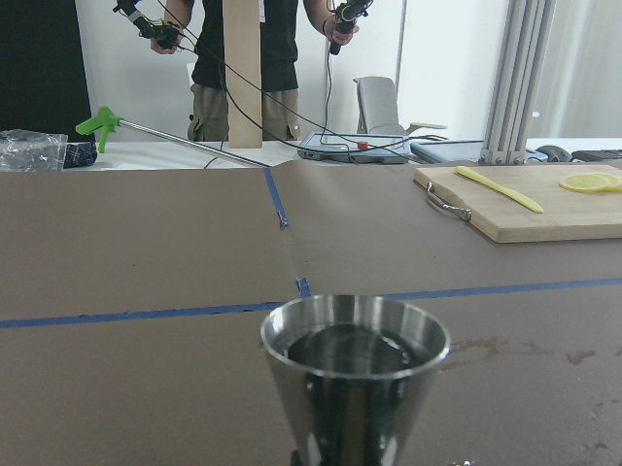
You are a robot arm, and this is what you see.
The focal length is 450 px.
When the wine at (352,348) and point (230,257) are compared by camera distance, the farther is point (230,257).
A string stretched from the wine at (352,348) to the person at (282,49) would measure 157.4 centimeters.
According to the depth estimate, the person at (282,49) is 158.8 centimeters from the camera.
